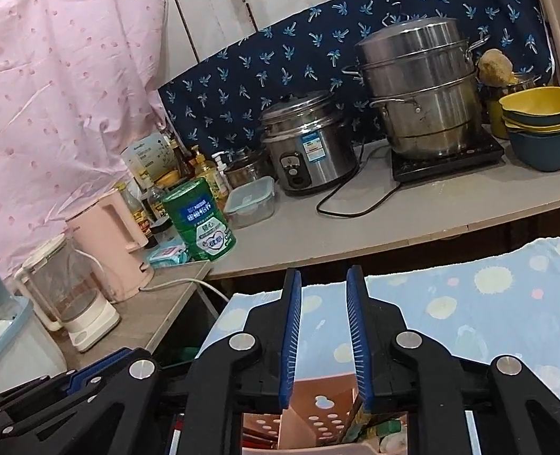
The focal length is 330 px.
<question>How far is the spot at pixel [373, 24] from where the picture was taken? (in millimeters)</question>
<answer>It's roughly 861 millimeters from the lens.</answer>
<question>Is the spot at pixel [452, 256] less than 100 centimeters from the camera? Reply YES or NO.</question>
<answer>YES</answer>
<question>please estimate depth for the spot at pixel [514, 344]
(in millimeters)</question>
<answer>Roughly 311 millimeters.</answer>
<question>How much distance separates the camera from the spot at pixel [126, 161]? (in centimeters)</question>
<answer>111 centimeters from the camera.</answer>
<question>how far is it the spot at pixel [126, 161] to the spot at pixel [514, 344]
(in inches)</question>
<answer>Best guess: 48 inches.</answer>
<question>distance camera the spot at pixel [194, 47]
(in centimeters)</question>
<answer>I'd say 117 centimeters.</answer>
